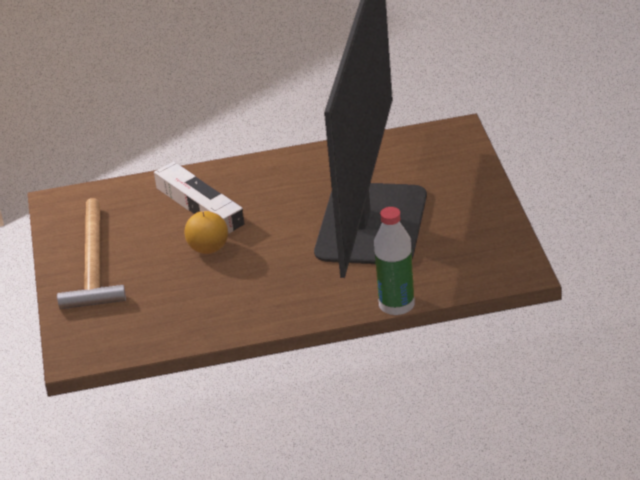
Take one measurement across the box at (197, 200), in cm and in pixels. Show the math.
Physical size ≈ 5.7 cm
Edges: (190, 211), (208, 185)
Size in pixels = √((208 - 190)² + (211 - 185)²) = 32 px
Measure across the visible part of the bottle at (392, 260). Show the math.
Physical size ≈ 5.5 cm
Edges: (376, 262), (411, 259)
Size in pixels = √((411 - 376)² + (262 - 259)²) = 35 px
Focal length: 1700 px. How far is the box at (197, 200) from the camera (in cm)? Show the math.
Distance = focal length × physical size / size in pixels = 1700 × 5.7 / 32 = 302.8 cm
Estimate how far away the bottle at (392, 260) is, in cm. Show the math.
Distance = focal length × physical size / size in pixels = 1700 × 5.5 / 35 = 267.1 cm
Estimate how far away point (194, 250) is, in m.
2.894
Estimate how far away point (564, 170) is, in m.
4.090
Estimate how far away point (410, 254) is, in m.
2.689
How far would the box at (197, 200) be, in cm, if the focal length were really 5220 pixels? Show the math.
Distance = focal length × physical size / size in pixels = 5220 × 5.7 / 32 = 929.8 cm
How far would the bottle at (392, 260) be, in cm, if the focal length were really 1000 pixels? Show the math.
Distance = focal length × physical size / size in pixels = 1000 × 5.5 / 35 = 157.1 cm
